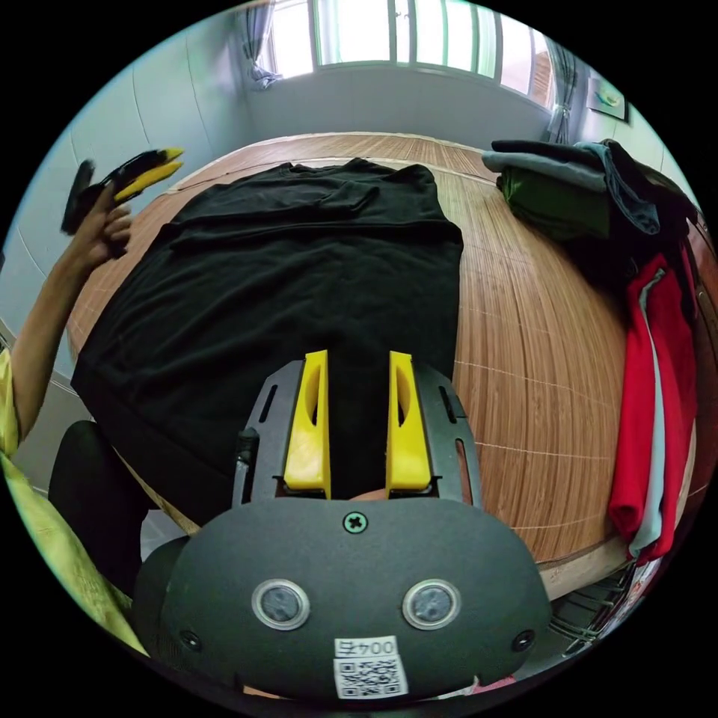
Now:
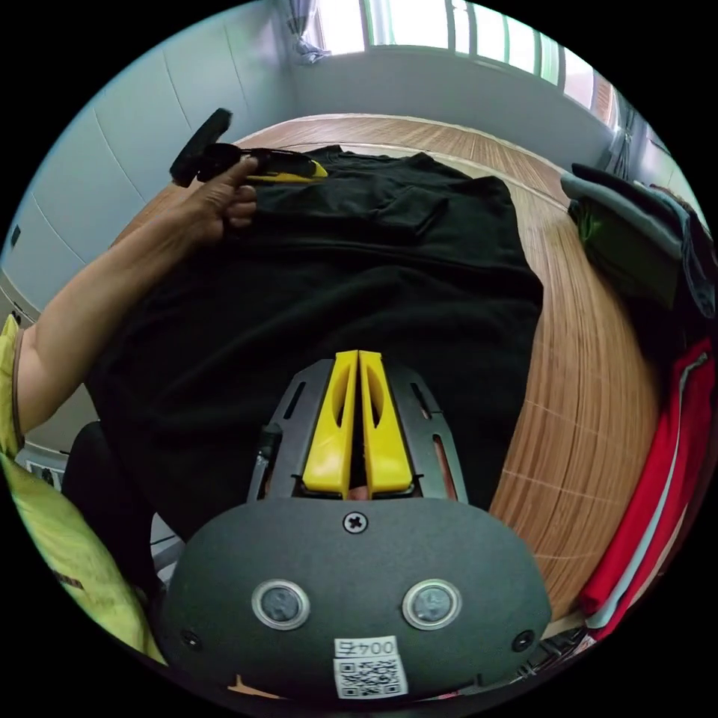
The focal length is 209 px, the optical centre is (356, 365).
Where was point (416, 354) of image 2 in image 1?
[357, 284]
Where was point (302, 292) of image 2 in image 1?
[264, 260]
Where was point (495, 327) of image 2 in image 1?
[421, 260]
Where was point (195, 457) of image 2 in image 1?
[173, 398]
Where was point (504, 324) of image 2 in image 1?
[429, 258]
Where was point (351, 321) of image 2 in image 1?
[303, 271]
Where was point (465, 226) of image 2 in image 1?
[393, 203]
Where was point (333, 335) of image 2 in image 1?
[290, 282]
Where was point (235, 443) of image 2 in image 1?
[210, 374]
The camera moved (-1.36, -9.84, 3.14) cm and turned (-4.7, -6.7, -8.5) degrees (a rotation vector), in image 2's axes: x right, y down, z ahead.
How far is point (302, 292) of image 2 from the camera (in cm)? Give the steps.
In image 1: (264, 260)
Lens distortion: too large to triangulate
Estimated depth: about 21.5 cm
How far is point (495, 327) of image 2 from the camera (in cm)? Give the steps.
In image 1: (421, 260)
Lens distortion: too large to triangulate
Estimated depth: about 18.9 cm
